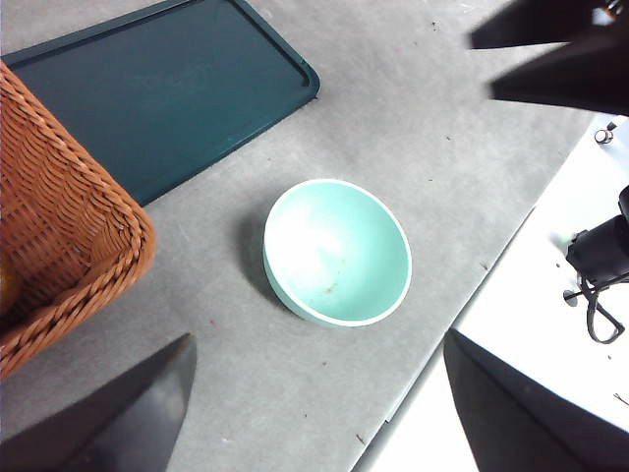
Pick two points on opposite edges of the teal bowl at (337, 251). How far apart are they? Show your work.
Real size ≈ 12.0 cm
Edges: (263, 252), (409, 252)
Size in the image = 409 - 263 = 146 px
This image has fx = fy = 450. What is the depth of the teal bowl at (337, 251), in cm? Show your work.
Distance = focal length × real size / size in the image = 450 × 12.0 / 146 = 37.0 cm
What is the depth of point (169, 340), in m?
0.316
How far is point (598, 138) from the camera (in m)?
0.651
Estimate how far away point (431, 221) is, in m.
0.461
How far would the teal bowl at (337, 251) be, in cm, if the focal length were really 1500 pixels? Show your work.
Distance = focal length × real size / size in the image = 1500 × 12.0 / 146 = 123.3 cm
